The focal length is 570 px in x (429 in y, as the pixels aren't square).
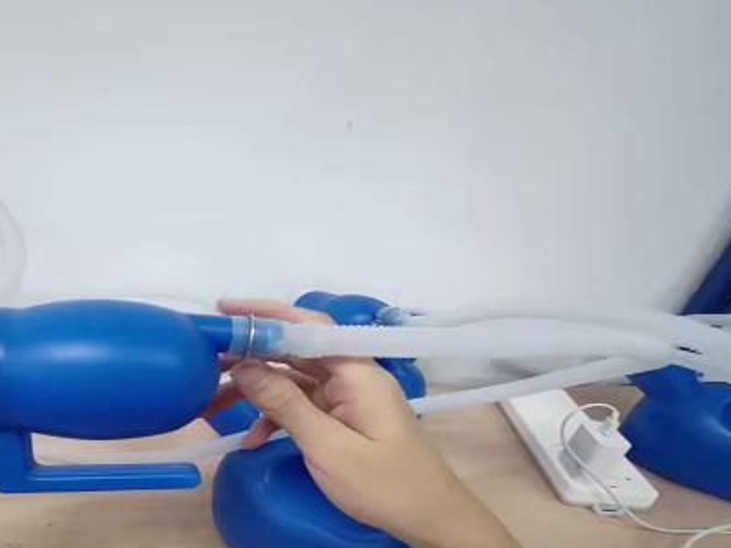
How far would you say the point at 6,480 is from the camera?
16.6cm

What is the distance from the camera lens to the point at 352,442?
0.215 m

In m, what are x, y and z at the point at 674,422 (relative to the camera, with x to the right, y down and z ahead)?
(0.289, 0.194, 0.603)

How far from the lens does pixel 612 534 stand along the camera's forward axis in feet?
1.589

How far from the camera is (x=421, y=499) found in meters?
0.215

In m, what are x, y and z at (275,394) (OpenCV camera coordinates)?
(-0.035, 0.063, 0.220)

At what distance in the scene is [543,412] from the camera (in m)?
0.655

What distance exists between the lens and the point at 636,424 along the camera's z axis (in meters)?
0.621

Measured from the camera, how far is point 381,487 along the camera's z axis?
8.35 inches

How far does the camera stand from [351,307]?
0.517 m

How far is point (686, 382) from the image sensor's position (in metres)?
0.609
